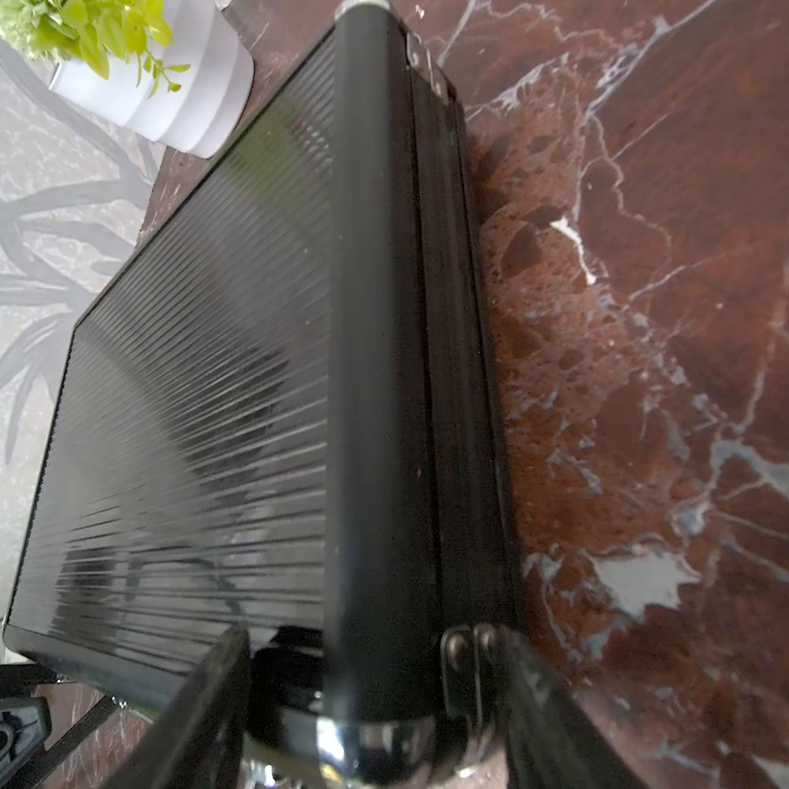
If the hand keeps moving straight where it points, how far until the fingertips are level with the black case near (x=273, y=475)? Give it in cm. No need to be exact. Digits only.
3

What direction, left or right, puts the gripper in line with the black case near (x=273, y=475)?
left

